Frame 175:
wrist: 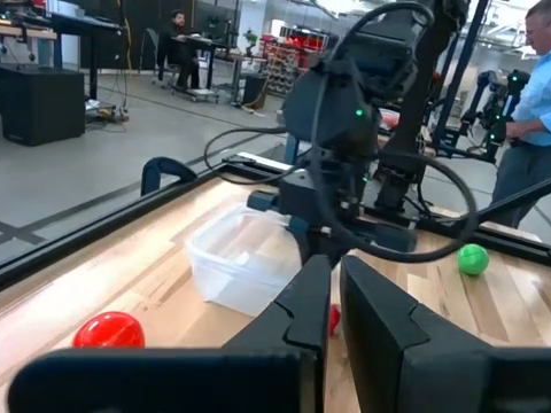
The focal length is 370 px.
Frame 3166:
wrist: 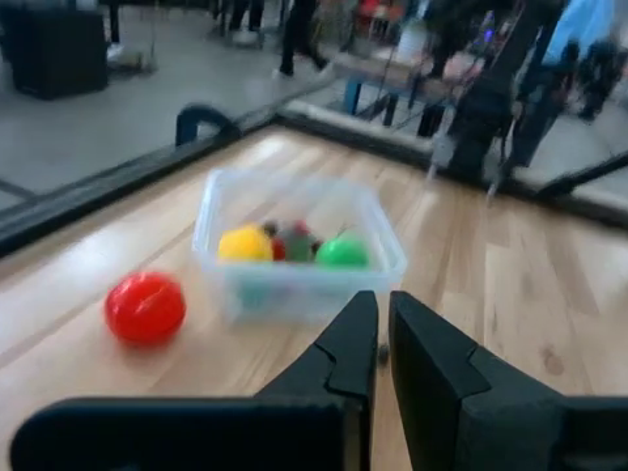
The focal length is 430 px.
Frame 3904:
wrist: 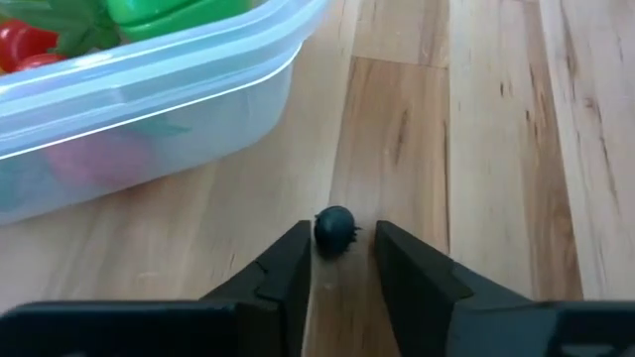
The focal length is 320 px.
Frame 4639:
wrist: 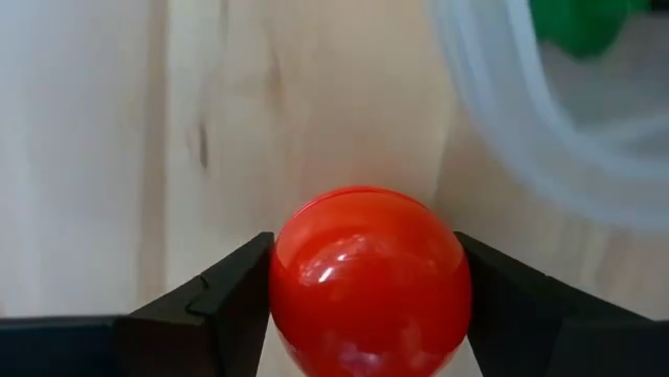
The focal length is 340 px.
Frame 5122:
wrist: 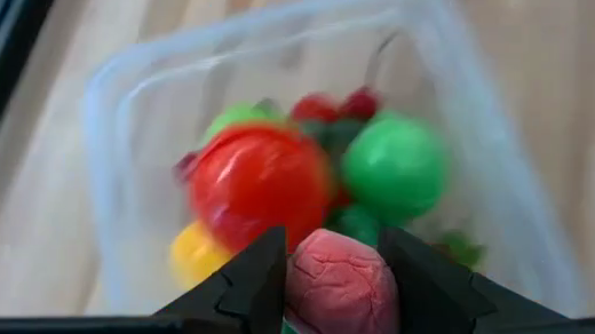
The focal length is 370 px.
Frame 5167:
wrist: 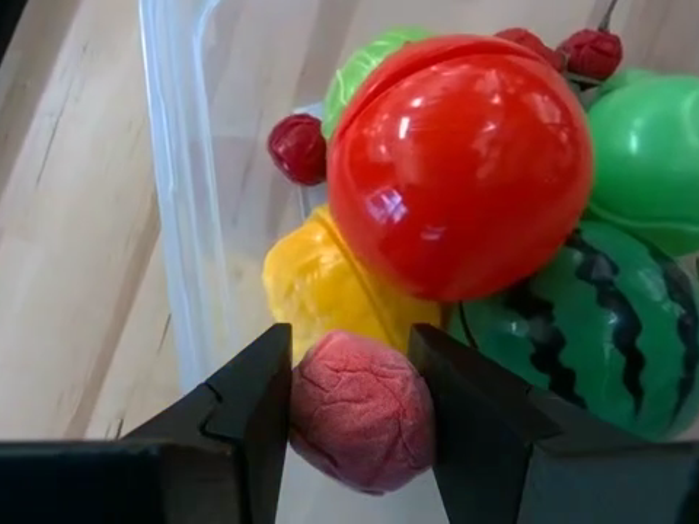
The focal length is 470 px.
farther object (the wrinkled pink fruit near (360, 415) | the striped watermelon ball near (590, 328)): striped watermelon ball
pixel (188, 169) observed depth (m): 0.2
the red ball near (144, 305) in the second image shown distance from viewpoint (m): 0.3
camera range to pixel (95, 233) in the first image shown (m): 0.5
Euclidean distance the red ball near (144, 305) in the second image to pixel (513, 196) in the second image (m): 0.6
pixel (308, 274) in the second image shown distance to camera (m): 0.3
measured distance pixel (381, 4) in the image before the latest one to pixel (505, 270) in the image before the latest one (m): 0.2
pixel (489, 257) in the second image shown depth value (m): 0.5
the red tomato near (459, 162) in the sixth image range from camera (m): 0.1
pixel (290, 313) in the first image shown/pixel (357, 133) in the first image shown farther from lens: pixel (357, 133) in the first image shown
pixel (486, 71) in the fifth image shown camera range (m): 0.2
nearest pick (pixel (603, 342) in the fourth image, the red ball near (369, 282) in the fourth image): pixel (603, 342) in the fourth image
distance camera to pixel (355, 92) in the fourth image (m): 0.1
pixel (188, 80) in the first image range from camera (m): 5.2
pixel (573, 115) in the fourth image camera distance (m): 0.1
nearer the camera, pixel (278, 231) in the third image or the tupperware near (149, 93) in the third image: tupperware near (149, 93) in the third image
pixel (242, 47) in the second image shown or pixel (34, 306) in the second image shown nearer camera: pixel (34, 306) in the second image shown
